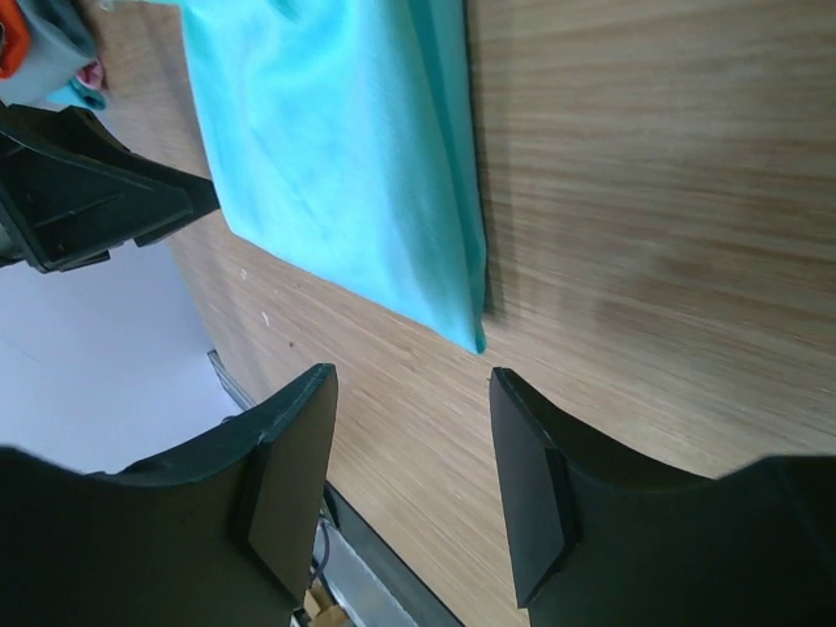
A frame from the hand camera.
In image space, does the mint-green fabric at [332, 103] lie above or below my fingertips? In the picture, the mint-green fabric at [332, 103] is above the fingertips.
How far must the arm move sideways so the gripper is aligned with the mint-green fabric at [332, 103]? Just about 2.5 centimetres left.
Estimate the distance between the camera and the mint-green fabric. Somewhere near 16.0 centimetres.
